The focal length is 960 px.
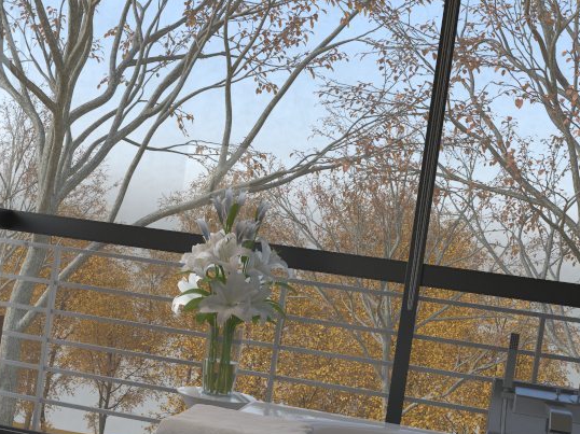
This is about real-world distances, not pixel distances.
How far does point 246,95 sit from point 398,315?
30850mm

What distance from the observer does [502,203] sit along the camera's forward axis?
5667mm

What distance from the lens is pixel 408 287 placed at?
156 inches

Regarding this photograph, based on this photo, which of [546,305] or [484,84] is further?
[546,305]

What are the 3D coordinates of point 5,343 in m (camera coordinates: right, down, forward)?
(-5.11, 2.26, 16.76)

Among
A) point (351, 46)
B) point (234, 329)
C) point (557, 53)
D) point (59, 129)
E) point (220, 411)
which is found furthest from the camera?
point (59, 129)

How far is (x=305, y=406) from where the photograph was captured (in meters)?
57.1

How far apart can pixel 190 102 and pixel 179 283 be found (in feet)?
9.64

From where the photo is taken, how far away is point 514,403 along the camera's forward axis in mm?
3295

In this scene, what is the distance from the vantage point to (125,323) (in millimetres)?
8300

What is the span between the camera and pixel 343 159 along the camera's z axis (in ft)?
48.0

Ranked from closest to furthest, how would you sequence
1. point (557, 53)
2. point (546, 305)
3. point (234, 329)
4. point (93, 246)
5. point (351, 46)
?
1. point (234, 329)
2. point (557, 53)
3. point (351, 46)
4. point (93, 246)
5. point (546, 305)

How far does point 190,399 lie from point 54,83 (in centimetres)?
1648

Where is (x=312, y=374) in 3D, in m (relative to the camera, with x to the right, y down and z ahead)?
(1.15, 8.23, 49.87)

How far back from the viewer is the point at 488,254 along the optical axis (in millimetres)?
5624

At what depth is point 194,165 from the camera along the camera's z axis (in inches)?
247

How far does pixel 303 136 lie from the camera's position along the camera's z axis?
6.12 meters

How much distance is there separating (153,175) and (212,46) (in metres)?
0.94

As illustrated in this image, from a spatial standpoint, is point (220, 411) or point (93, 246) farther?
point (93, 246)

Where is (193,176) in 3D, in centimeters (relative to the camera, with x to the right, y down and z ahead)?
(-64, -27, 633)

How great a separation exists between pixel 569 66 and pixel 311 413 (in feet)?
11.0

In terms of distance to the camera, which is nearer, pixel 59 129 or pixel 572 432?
pixel 572 432

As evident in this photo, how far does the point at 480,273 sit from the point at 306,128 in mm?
2390
